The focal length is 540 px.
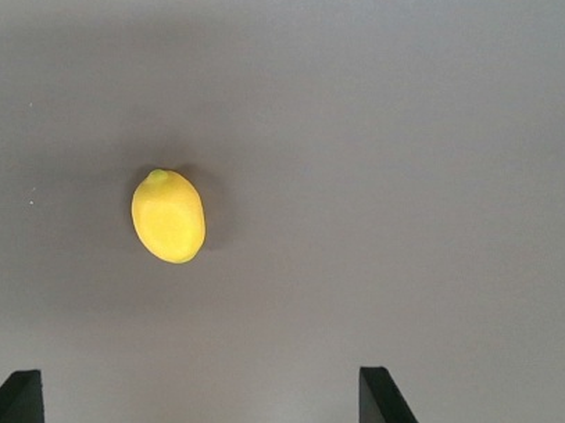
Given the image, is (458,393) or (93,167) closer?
(93,167)

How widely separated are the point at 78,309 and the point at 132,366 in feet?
0.293

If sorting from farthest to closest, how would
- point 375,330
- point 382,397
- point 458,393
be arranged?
point 458,393
point 375,330
point 382,397

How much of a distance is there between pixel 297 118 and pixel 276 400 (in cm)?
32.3

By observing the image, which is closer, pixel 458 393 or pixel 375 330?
pixel 375 330

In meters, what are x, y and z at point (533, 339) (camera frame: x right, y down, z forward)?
(0.266, 0.135, 0.601)

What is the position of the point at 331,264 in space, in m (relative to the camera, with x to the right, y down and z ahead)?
(0.048, 0.052, 0.552)

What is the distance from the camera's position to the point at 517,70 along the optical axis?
1.593 ft

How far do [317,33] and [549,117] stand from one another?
22.7cm

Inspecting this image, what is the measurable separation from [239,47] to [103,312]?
0.310m

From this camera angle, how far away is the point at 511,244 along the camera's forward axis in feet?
1.818

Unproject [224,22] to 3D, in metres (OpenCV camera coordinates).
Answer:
(-0.051, -0.163, 0.454)

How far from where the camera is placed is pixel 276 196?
52.0cm

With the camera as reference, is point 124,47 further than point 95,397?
No

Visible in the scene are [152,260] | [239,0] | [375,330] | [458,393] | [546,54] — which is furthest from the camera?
[458,393]

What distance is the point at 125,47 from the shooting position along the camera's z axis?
457 mm

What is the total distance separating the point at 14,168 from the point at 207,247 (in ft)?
0.663

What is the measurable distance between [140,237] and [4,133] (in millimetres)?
164

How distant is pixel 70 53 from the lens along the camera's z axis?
455 millimetres

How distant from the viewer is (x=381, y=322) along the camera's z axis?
583 mm

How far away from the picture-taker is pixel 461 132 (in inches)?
19.89

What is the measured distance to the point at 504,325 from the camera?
0.592 meters

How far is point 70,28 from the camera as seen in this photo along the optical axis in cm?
44.7
